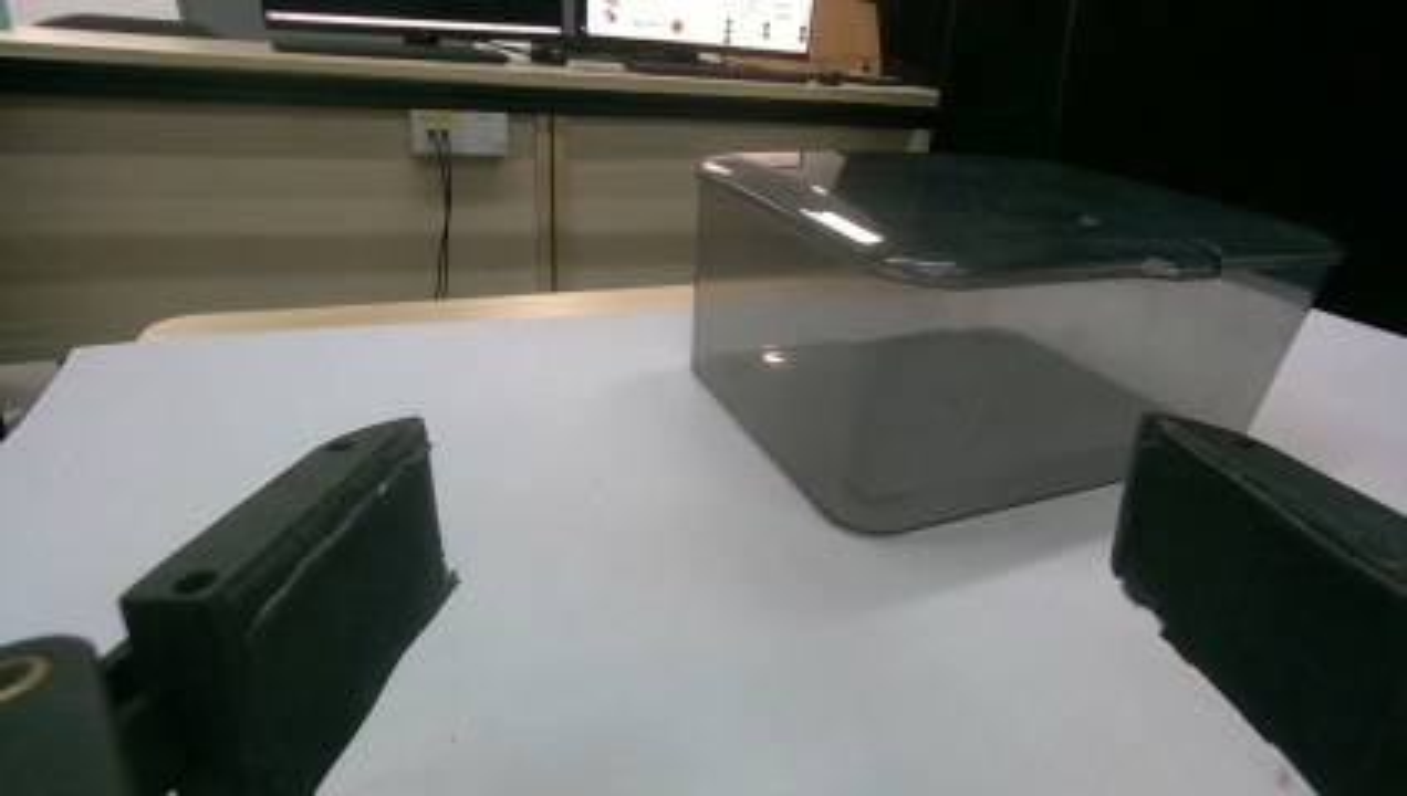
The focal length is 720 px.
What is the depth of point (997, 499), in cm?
27.2
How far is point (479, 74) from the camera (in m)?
1.195
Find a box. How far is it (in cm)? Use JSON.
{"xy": [997, 333], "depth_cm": 23.1}
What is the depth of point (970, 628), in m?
0.219
